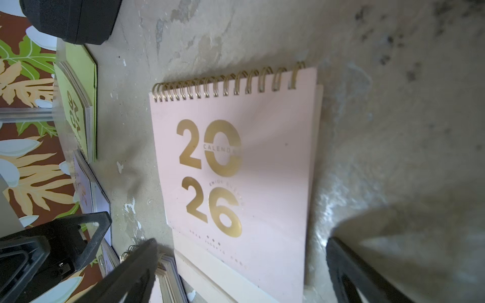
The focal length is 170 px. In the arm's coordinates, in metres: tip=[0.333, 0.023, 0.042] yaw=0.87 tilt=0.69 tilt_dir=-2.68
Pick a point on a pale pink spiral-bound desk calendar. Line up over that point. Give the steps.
Pale pink spiral-bound desk calendar: at (273, 119)
Going straight down, the gripper lands at: (262, 227)
Error right in the picture ≈ 0.005 m
Error up in the picture ≈ 0.066 m
Picture right, in the arm's axes = (cos(yaw), sin(yaw)) = (cos(0.87), sin(0.87)) = (0.645, 0.764)
Picture up, in the arm's axes = (-sin(yaw), cos(yaw)) = (-0.764, 0.645)
Move = error right · picture right + error up · picture up = 0.005 · (0.645, 0.764) + 0.066 · (-0.764, 0.645) = (-0.047, 0.046) m
New position = tip + move = (0.333, 0.023) + (-0.047, 0.046) = (0.286, 0.069) m
Distance to move = √((-0.047)² + 0.046²) = 0.066 m
Lined up before the move (within 0.02 m)? 0.066 ≥ 0.02, so no
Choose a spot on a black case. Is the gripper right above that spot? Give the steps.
Black case: at (79, 21)
Going straight down, the gripper lands at: (262, 227)
Error right in the picture ≈ -0.213 m
Error up in the picture ≈ 0.158 m
Picture right, in the arm's axes = (cos(yaw), sin(yaw)) = (cos(0.87), sin(0.87)) = (0.645, 0.764)
Picture up, in the arm's axes = (-sin(yaw), cos(yaw)) = (-0.764, 0.645)
Move = error right · picture right + error up · picture up = -0.213 · (0.645, 0.764) + 0.158 · (-0.764, 0.645) = (-0.258, -0.061) m
New position = tip + move = (0.333, 0.023) + (-0.258, -0.061) = (0.075, -0.038) m
Distance to move = √((-0.258)² + (-0.061)²) = 0.265 m
Lined up (within 0.02 m)? 0.265 ≥ 0.02, so no
